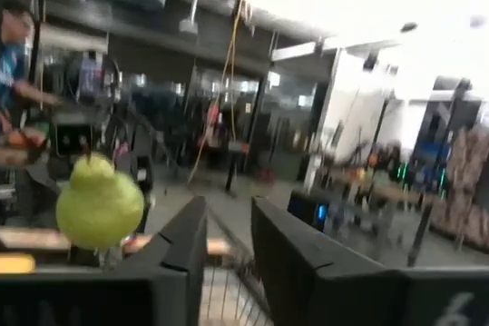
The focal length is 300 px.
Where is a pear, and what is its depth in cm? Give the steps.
Position in the image: (101, 200)
Opposite edges: (69, 239), (123, 173)
Span in pixels = √((123 - 69)² + (239 - 173)²) = 85 px
Real span ≈ 7.2 cm
Depth = focal length × real span / span in pixels = 300 × 7.2 / 85 = 25.4 cm
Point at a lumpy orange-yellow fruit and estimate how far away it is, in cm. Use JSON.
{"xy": [10, 262], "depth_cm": 52.0}
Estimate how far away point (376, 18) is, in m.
3.521
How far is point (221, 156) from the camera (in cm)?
461.6
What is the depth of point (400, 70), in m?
3.999
